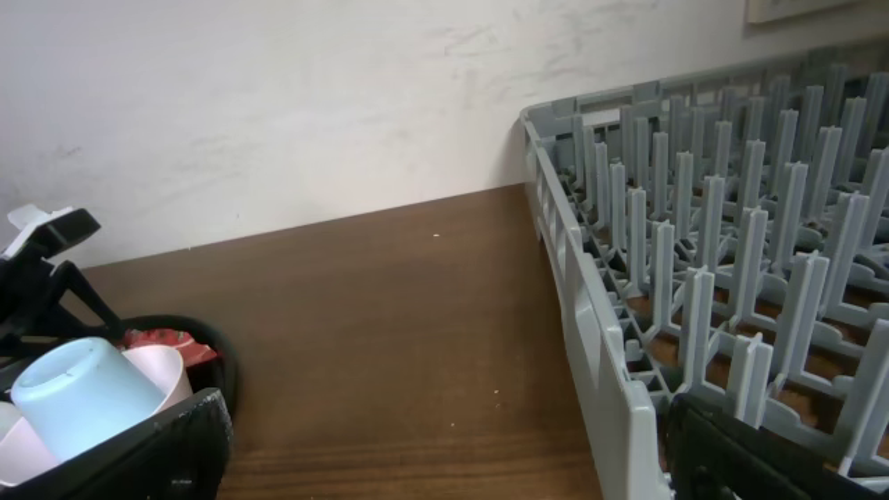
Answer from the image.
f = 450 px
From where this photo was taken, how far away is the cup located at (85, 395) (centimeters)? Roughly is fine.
28 centimeters

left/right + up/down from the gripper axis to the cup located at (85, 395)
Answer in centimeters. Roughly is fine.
23 centimeters to the left; 13 centimeters down

